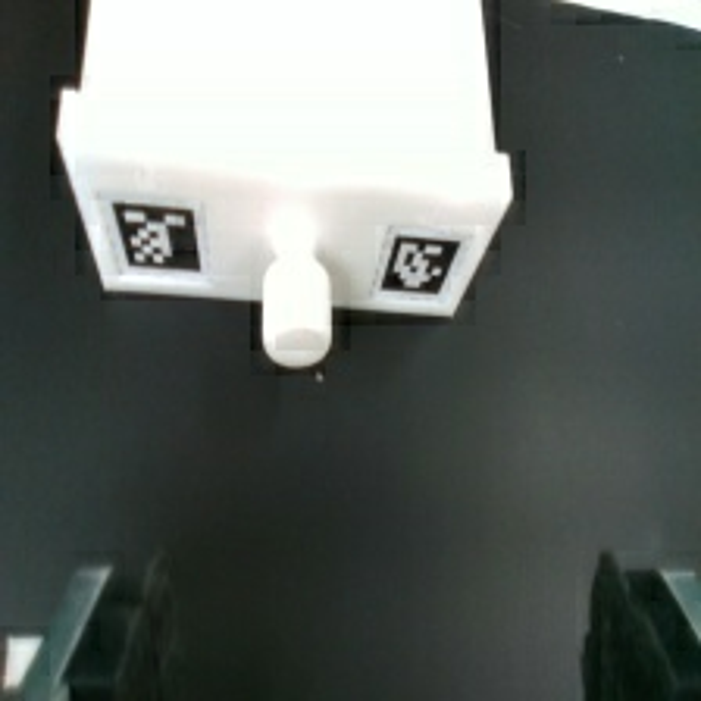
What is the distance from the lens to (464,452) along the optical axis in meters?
0.157

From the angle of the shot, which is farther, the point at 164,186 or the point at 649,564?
the point at 649,564

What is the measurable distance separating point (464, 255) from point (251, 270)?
6.2 cm

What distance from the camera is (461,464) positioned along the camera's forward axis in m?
0.156

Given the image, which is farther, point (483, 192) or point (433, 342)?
point (433, 342)

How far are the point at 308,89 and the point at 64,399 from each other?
0.083m

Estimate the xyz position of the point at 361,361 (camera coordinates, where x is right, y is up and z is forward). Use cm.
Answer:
(0.2, -0.3, 15.7)

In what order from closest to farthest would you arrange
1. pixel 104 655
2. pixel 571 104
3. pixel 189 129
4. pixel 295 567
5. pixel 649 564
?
pixel 104 655, pixel 189 129, pixel 295 567, pixel 649 564, pixel 571 104

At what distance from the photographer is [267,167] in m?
0.121

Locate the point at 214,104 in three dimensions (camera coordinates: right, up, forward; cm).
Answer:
(-3.4, 3.3, 12.0)

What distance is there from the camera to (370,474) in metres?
0.150

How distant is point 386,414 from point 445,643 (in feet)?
0.136

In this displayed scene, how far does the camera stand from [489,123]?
0.442ft

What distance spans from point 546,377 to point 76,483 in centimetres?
14.5

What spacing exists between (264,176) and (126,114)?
1.26 inches

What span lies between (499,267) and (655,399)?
6.2 centimetres

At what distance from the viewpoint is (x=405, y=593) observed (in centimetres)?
14.4

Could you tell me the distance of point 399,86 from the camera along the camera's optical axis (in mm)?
132

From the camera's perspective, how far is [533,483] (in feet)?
0.524

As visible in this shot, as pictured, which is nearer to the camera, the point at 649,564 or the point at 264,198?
the point at 264,198

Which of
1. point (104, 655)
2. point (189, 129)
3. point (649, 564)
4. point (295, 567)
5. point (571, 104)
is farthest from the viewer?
point (571, 104)

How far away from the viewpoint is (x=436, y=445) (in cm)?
15.6

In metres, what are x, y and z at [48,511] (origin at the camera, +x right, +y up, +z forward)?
(-0.081, -0.025, 0.130)
